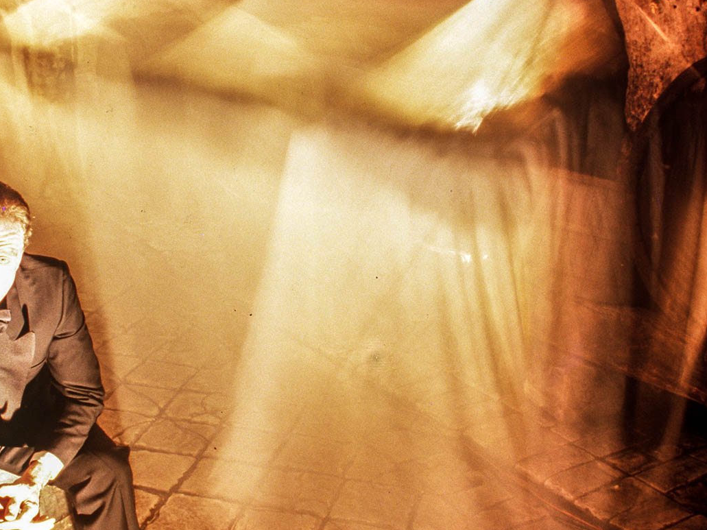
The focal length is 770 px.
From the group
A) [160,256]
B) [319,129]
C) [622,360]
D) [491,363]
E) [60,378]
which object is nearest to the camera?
[60,378]

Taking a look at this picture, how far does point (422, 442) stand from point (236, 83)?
4717mm

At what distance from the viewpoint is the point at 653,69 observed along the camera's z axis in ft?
15.3

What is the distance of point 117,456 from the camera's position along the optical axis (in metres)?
2.88

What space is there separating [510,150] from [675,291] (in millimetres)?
1623

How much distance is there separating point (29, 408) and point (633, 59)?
3.88m

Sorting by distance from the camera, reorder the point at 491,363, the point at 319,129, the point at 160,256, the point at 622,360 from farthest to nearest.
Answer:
the point at 160,256 > the point at 319,129 > the point at 491,363 > the point at 622,360

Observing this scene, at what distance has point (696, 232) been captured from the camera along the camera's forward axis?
3875 millimetres

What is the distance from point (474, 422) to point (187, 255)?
4.22m

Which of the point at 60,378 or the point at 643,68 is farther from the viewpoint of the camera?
the point at 643,68

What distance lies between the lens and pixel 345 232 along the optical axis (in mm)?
6419

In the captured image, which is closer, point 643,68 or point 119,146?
point 643,68

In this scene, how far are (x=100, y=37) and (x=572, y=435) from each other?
7.26 meters

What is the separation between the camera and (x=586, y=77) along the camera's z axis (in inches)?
204

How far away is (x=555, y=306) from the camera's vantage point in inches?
191

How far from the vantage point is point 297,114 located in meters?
7.28

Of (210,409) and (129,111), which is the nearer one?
(210,409)

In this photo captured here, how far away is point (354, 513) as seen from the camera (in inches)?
159

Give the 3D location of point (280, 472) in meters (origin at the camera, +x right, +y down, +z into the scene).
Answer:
(-0.43, 1.22, 4.41)

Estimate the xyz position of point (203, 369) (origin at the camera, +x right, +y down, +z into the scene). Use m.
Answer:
(-1.12, 0.78, 5.62)

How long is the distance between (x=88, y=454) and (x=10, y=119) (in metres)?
8.74

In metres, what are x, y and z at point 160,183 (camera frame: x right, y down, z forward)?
(-2.30, -0.96, 9.15)

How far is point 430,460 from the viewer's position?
460 centimetres
